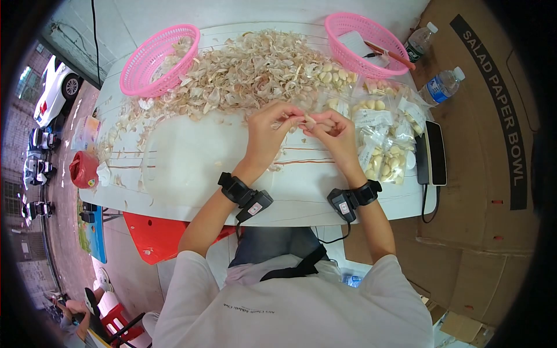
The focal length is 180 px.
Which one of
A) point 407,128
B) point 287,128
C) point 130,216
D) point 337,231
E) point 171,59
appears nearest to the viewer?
point 287,128

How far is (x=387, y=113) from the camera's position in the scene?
1.057 feet

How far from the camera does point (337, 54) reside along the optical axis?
355mm

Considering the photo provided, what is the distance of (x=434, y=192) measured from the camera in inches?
13.02

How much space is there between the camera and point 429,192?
338 mm

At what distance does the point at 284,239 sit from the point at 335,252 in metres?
0.742

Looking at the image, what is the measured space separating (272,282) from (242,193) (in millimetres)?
191

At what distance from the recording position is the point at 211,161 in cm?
35.1

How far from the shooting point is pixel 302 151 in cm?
36.4

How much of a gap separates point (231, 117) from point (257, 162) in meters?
0.144

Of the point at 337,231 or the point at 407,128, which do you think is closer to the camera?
the point at 407,128

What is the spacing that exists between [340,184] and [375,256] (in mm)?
183

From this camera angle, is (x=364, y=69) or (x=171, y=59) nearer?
(x=364, y=69)

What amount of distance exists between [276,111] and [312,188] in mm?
175

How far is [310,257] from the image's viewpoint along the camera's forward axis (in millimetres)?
432

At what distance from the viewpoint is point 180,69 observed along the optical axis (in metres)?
0.312

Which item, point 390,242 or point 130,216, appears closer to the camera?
point 390,242

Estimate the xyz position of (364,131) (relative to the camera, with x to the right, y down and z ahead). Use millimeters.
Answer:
(194, -91, 339)

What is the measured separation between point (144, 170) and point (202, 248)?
0.793ft

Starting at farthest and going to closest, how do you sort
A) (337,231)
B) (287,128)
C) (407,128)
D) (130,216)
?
(337,231), (130,216), (407,128), (287,128)

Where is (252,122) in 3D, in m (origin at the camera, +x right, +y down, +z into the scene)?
(-0.031, -0.073, 0.247)

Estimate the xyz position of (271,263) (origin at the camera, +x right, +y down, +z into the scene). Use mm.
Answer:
(-6, 235, 425)

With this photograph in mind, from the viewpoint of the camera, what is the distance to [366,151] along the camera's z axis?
328mm
